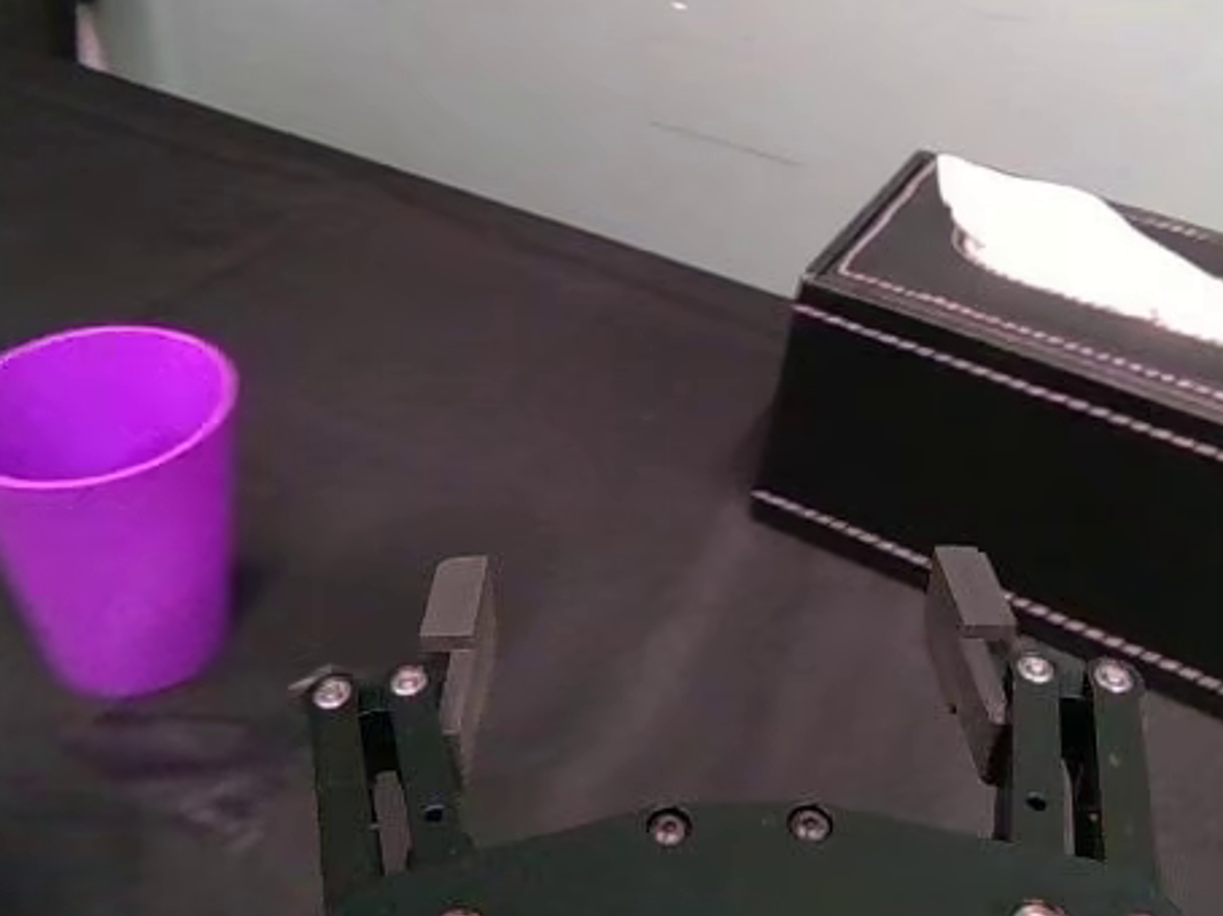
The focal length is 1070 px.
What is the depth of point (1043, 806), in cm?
14.0
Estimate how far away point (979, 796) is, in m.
0.279
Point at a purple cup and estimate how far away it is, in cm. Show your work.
Pixel: (84, 443)
Edge pixels: (83, 330), (83, 691)
Size in pixels = 691 − 330 = 361 px
Real size ≈ 9.4 cm
Distance = focal length × real size / size in pixels = 1070 × 9.4 / 361 = 27.9 cm
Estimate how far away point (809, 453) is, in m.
0.339
